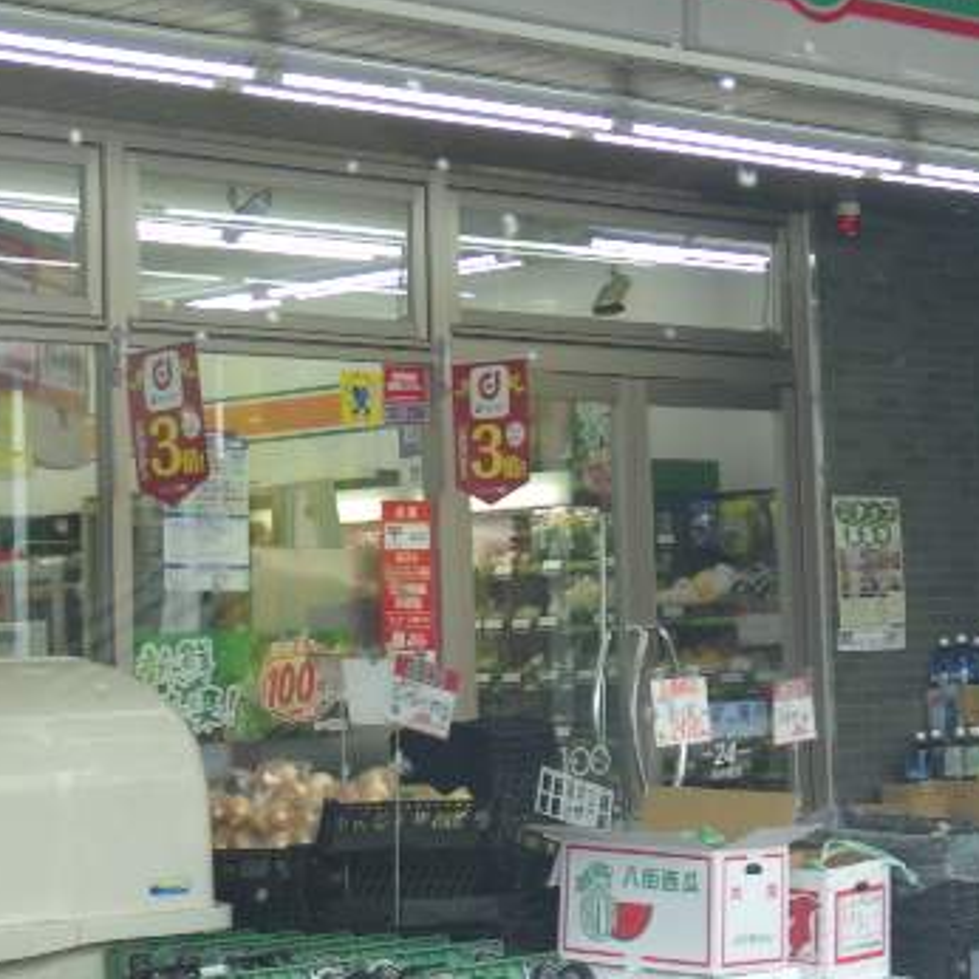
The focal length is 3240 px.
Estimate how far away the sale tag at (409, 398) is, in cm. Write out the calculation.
Edges: (405, 363), (405, 426)
Real size ~ 18.6 cm
Size in the image = 426 - 363 = 63 px
Depth = focal length * real size / size in the image = 3240 * 18.6 / 63 = 956.6 cm
